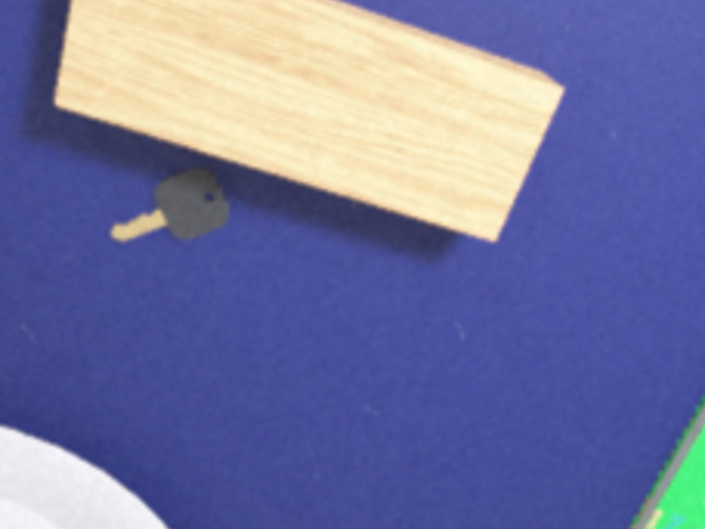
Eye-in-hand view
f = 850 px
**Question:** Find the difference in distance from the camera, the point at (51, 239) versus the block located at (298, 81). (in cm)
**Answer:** 4.6 centimeters

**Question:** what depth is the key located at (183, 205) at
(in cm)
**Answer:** 33.7 centimeters

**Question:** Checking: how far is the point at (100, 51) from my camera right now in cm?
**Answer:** 28.7 centimeters

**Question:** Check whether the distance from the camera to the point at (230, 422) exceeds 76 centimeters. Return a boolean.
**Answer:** false

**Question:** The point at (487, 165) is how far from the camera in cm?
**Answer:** 31.1 centimeters

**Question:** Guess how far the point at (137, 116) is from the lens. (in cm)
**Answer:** 29.6 centimeters

